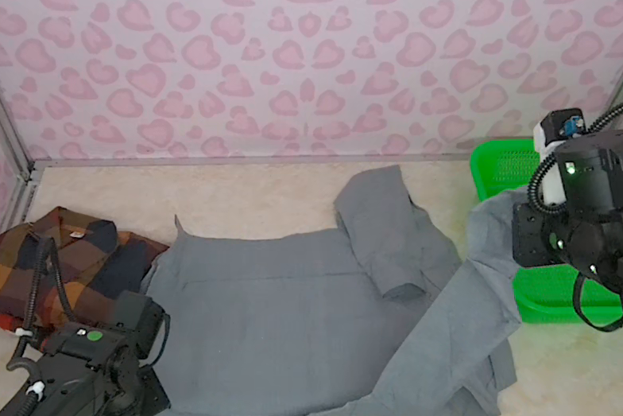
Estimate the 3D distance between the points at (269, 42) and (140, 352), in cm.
60.3
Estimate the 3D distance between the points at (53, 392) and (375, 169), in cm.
82.0
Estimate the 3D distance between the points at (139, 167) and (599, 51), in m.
0.90
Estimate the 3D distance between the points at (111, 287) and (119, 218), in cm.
22.8
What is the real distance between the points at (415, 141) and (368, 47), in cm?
25.8
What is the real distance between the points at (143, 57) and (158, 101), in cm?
10.2
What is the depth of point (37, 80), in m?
1.11
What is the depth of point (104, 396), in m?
0.59
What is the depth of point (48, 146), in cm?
124.0
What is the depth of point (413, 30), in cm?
104.5
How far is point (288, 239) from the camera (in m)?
1.10
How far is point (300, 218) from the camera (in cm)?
113.9
